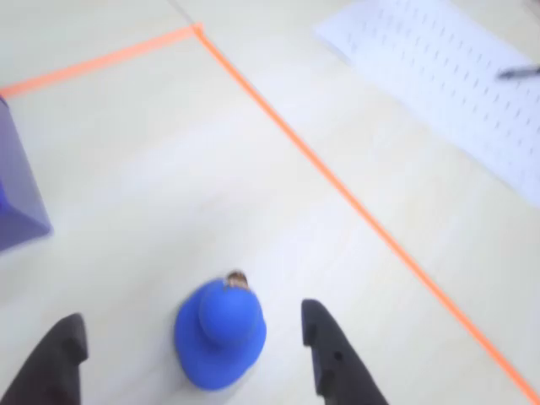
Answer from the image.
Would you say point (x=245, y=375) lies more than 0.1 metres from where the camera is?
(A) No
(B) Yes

(B)

